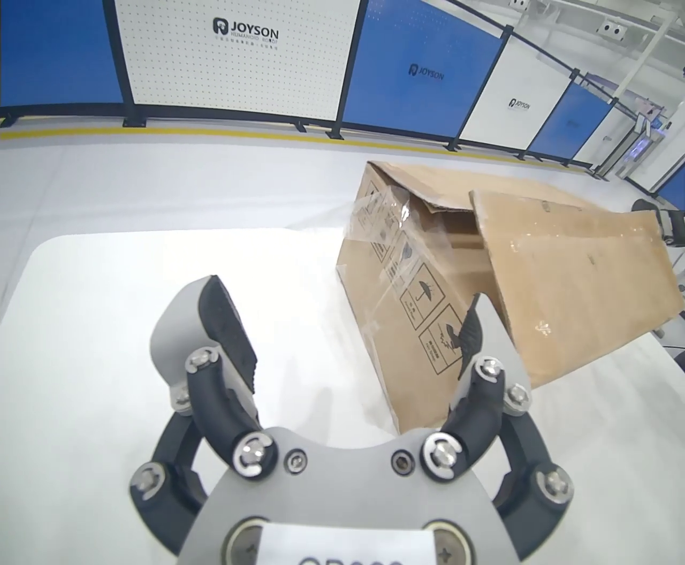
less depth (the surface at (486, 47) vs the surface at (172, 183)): the surface at (172, 183)
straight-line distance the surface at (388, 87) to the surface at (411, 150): 2.0 feet
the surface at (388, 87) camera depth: 6.9 feet
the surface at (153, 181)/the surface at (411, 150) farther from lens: the surface at (411, 150)
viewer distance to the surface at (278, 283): 1.1 feet
